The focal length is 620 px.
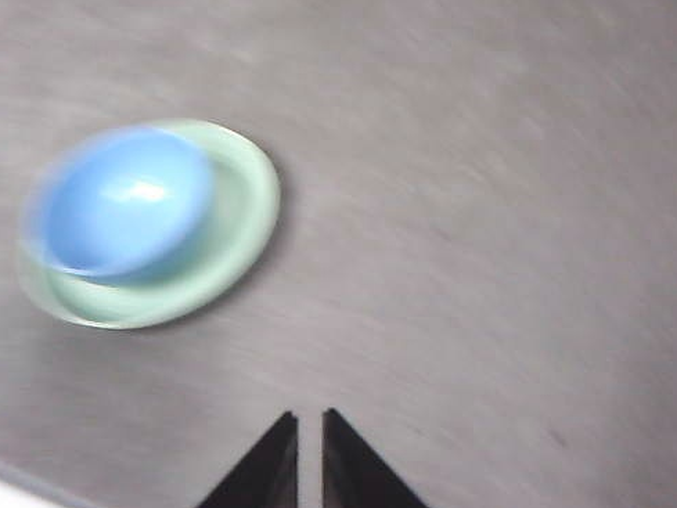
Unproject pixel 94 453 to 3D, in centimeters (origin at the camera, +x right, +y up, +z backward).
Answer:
(-16.4, -13.5, -41.0)

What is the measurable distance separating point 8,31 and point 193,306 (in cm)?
49.3

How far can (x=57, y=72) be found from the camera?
65.7cm

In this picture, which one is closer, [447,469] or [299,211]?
[447,469]

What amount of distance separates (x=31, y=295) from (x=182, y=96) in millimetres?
233

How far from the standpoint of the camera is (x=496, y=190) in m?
0.471

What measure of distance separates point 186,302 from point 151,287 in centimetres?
5.0

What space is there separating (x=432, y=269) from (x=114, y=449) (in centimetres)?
25.0

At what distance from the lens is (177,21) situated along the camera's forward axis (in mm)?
666

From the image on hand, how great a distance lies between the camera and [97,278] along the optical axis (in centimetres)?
43.4

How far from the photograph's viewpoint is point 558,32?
0.551m

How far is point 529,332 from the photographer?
40.5 cm

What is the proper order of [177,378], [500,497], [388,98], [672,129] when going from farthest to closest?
[388,98]
[672,129]
[177,378]
[500,497]

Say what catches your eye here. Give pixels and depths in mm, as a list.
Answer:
- blue bowl (123,202): 507 mm

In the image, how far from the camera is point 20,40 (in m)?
0.704

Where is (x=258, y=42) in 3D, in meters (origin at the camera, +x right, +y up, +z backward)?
(-0.079, 0.208, -0.622)

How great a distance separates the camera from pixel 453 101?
20.80 inches

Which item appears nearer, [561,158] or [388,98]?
[561,158]
